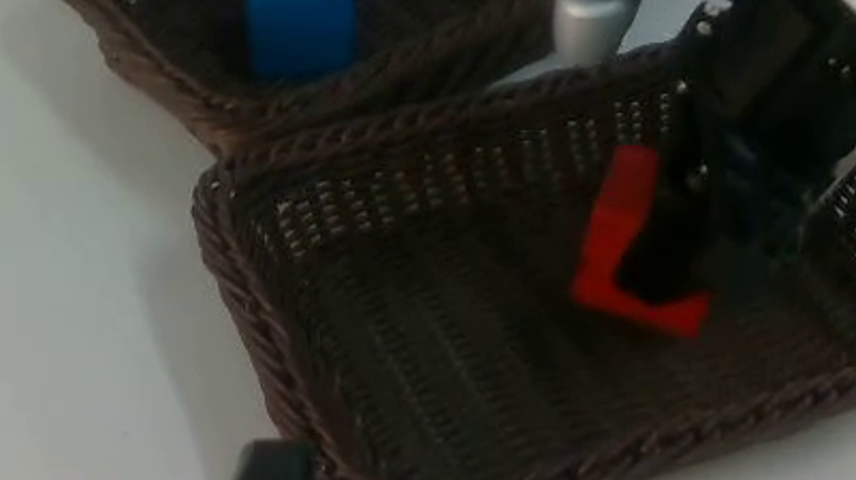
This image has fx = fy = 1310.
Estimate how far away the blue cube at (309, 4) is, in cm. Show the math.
Real span ≈ 5.1 cm
Edges: (245, 8), (352, 2)
Apparent span = √((352 − 245)² + (8 − 2)²) = 107 px
Depth = focal length × real span / apparent span = 1310 × 5.1 / 107 = 62.4 cm
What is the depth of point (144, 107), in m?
0.66
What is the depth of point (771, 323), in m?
0.54
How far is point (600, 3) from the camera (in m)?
0.42
